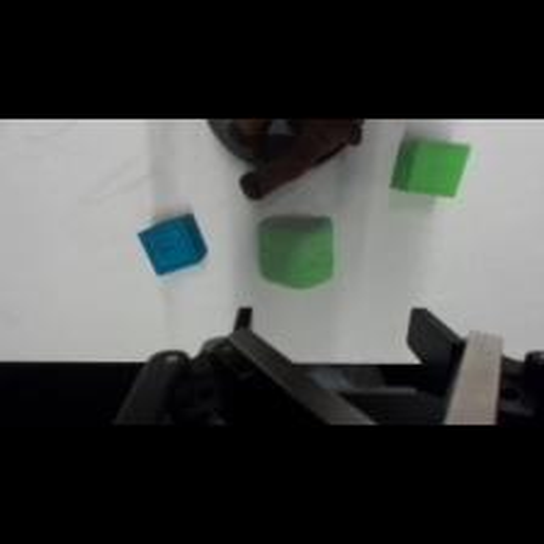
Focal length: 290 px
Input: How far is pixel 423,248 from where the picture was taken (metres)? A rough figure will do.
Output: 0.41 m
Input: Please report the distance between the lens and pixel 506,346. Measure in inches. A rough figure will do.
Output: 18 in
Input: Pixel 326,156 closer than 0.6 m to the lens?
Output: yep
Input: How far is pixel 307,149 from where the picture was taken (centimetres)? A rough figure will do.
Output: 29 cm
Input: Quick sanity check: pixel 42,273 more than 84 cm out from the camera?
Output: nope
